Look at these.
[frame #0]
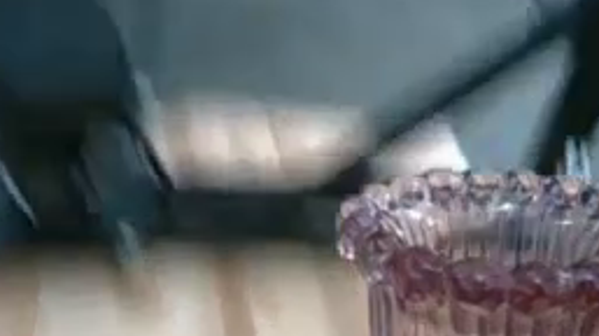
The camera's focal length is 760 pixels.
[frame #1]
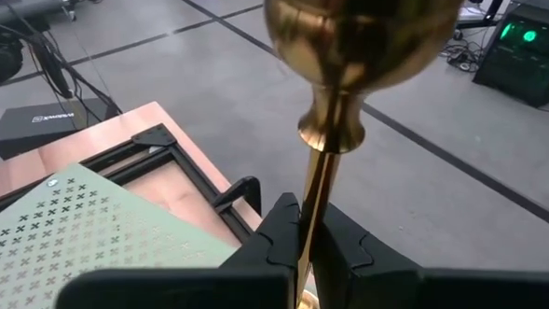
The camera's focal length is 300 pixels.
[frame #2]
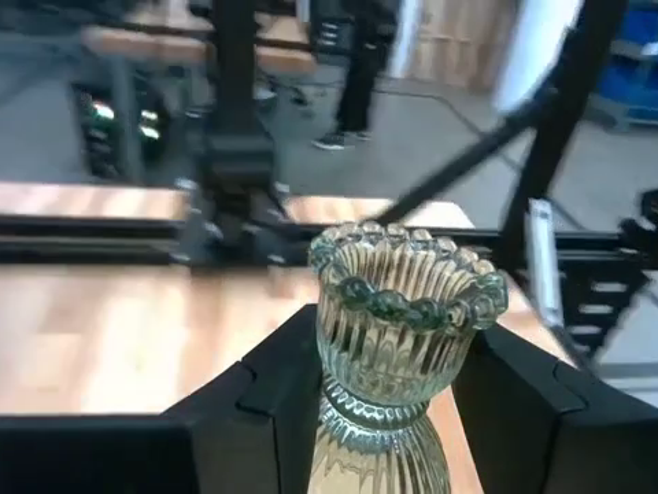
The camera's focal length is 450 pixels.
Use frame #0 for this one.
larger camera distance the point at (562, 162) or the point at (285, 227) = the point at (285, 227)
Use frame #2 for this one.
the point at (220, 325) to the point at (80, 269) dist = 21.5 cm
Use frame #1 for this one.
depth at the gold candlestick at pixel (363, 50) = 5.4 cm
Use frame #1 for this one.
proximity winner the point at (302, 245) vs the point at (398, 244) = the point at (302, 245)
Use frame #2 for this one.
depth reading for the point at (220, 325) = 52.4 cm
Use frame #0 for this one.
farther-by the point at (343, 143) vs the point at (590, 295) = 78.1 cm
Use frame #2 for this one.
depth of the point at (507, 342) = 8.1 cm
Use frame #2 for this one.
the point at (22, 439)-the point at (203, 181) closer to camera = the point at (22, 439)
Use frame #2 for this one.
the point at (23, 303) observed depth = 52.5 cm
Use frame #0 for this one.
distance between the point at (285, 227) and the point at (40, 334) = 21.2 cm
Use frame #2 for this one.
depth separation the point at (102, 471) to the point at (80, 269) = 55.0 cm
